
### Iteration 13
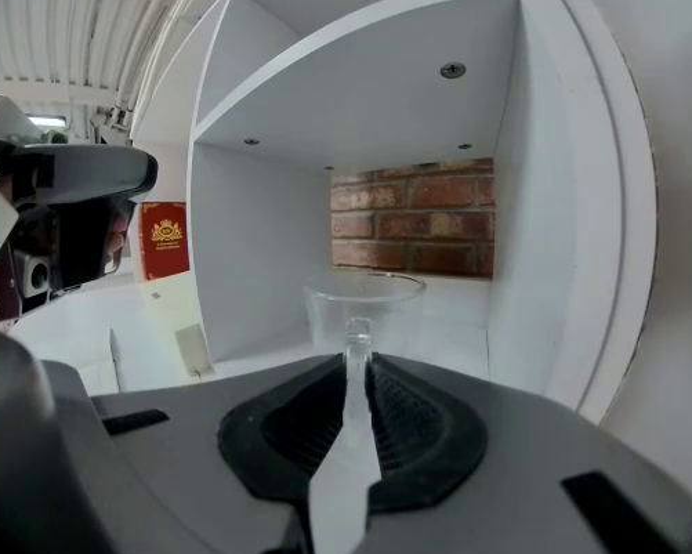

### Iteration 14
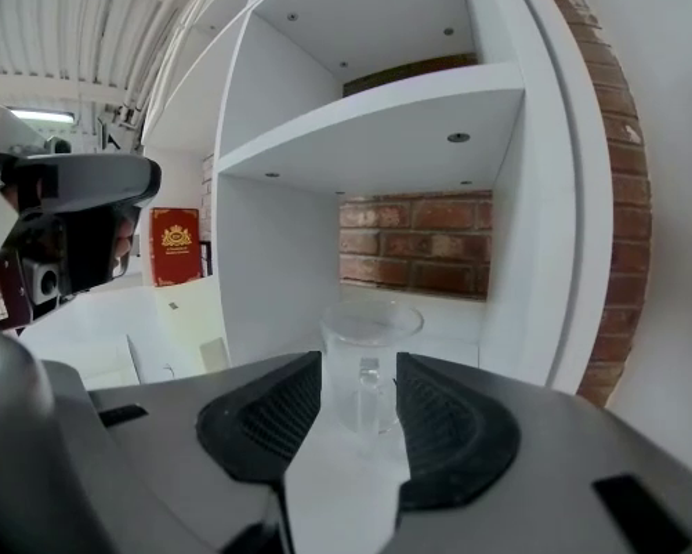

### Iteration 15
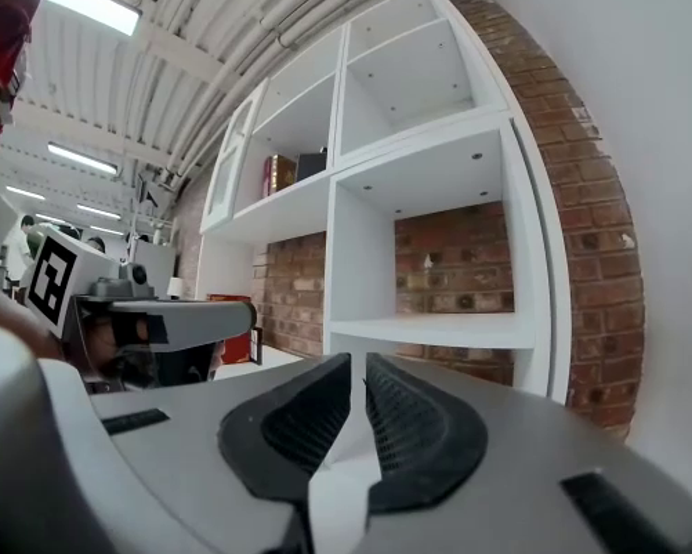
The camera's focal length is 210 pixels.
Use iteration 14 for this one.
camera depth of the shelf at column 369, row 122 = 4 inches
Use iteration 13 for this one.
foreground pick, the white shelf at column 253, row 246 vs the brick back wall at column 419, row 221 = the white shelf
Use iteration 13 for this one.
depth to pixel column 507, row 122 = 4 inches
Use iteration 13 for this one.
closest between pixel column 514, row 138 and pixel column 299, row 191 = pixel column 514, row 138
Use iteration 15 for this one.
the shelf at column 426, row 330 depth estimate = 9 inches
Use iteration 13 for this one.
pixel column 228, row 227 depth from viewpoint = 8 inches
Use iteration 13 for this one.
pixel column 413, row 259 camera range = 15 inches
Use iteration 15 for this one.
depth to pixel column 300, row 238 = 34 inches
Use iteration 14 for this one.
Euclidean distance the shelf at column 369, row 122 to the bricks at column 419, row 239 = 13 inches
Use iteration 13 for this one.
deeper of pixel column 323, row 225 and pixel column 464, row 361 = pixel column 323, row 225
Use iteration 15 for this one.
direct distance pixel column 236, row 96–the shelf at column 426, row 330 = 83 inches
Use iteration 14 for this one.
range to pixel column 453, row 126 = 4 inches
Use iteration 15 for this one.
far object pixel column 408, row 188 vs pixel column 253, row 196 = pixel column 253, row 196
